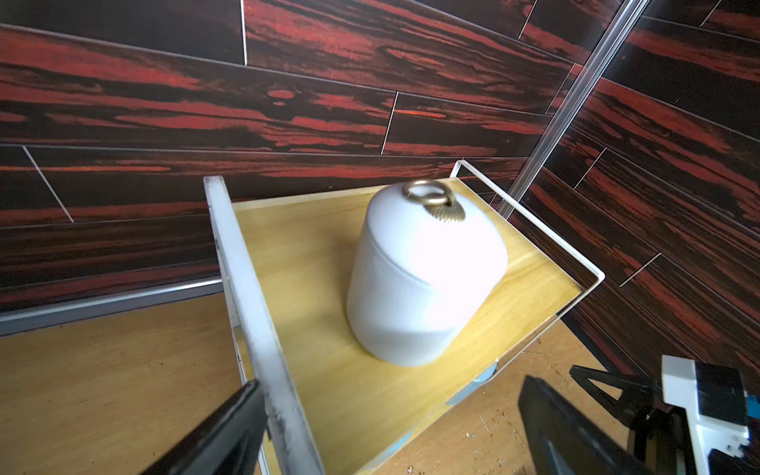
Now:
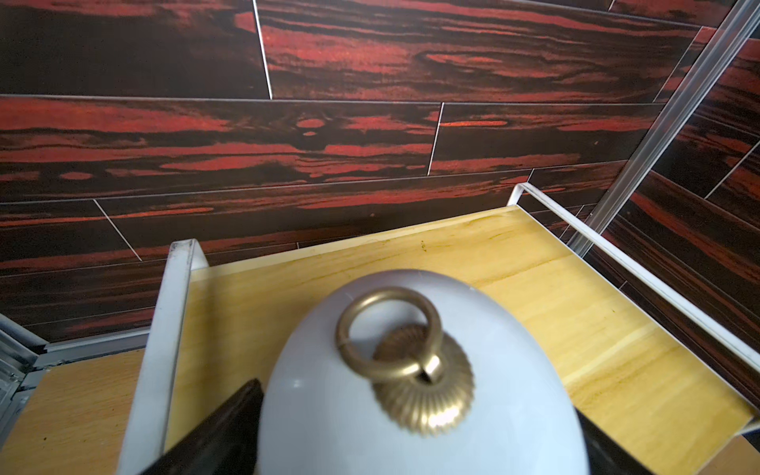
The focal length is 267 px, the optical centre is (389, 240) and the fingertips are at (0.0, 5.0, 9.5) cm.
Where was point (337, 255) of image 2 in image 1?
[332, 201]
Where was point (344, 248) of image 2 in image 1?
[336, 197]
